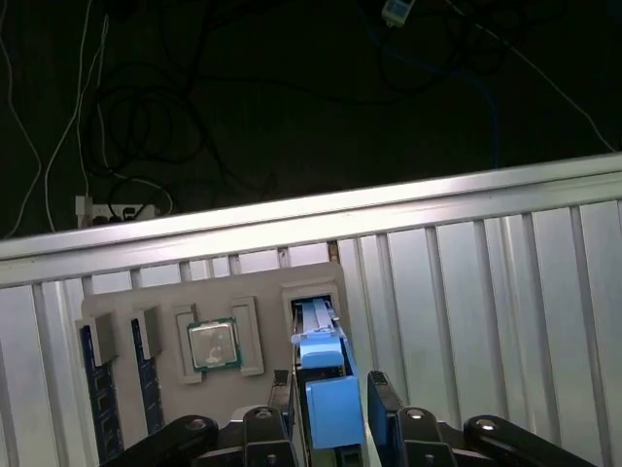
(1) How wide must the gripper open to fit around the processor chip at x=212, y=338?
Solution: 1.4 in
